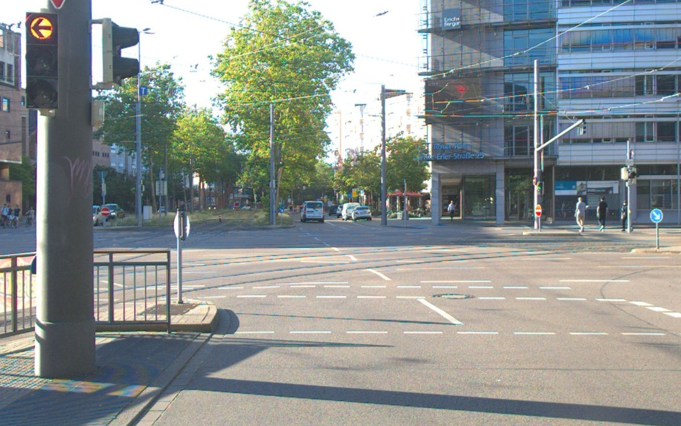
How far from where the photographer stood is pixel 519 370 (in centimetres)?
772

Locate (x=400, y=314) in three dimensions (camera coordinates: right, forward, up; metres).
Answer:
(0.87, 11.76, -1.40)

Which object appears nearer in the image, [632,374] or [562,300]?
[632,374]

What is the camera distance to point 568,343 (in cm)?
932

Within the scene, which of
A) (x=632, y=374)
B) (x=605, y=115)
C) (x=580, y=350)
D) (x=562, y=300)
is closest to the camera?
(x=632, y=374)

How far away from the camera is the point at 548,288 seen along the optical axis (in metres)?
15.5

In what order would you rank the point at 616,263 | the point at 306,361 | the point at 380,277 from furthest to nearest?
the point at 616,263, the point at 380,277, the point at 306,361

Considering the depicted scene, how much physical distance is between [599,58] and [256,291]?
50651mm

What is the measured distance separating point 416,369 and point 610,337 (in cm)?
315

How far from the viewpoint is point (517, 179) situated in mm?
67662

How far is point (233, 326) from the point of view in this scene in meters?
10.6

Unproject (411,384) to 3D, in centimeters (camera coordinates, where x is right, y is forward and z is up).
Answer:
(63, 715, -144)

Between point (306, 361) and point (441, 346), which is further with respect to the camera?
point (441, 346)

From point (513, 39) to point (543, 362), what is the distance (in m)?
57.4

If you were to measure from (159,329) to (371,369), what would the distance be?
341 centimetres

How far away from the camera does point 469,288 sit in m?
15.5

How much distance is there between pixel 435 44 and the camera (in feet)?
212

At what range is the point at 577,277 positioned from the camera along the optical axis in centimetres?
1751

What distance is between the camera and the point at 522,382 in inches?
285

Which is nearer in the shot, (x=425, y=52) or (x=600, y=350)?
(x=600, y=350)

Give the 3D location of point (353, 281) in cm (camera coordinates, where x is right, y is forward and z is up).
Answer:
(27, 1687, -136)

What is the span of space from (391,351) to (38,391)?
141 inches

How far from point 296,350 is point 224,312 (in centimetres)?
336
